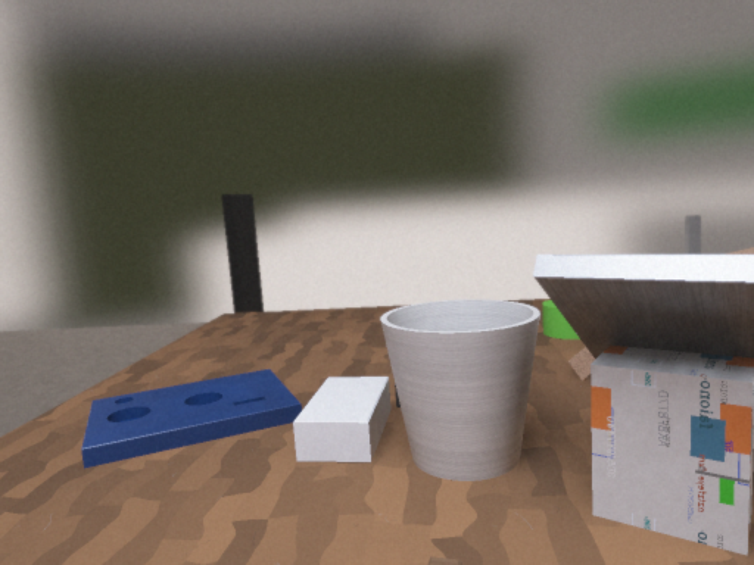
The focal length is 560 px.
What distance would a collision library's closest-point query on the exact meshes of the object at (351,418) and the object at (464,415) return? About 1.7 centimeters.
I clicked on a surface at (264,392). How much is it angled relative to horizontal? About 2°.
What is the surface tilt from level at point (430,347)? About 81°.
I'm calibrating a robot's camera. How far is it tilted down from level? About 8°.
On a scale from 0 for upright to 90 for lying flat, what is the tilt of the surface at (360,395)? About 90°.
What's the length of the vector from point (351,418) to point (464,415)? About 6.5 centimeters.
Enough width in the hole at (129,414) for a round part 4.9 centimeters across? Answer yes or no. No.
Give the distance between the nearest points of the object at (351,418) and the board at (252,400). About 1.4 centimeters.
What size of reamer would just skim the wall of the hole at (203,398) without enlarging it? About 2.5 centimeters.
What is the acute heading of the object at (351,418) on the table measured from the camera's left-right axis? About 80°.
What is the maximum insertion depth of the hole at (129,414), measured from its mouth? About 0.8 centimeters.
